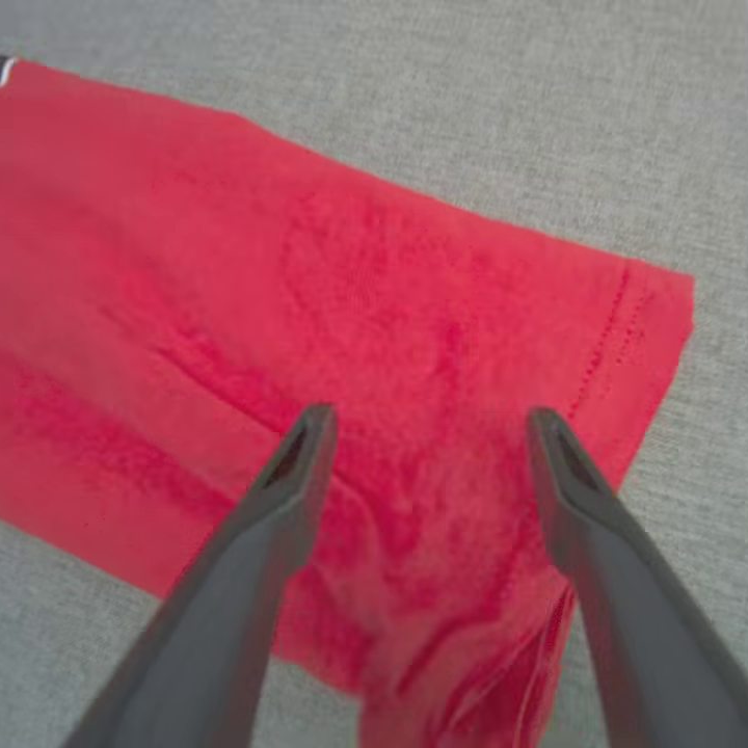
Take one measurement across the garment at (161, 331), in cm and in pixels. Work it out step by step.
Real size ≈ 13.5 cm
Edges: (81, 557), (238, 117)
Size in pixels = √((238 - 81)² + (557 - 117)²) = 467 px
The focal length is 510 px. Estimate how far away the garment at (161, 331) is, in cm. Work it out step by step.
Depth = focal length · real size / size in pixels = 510 · 13.5 / 467 = 14.7 cm
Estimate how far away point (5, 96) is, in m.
0.167
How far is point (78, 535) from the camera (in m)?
0.139
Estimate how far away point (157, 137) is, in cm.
15.7
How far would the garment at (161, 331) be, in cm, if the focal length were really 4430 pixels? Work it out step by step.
Depth = focal length · real size / size in pixels = 4430 · 13.5 / 467 = 128.1 cm
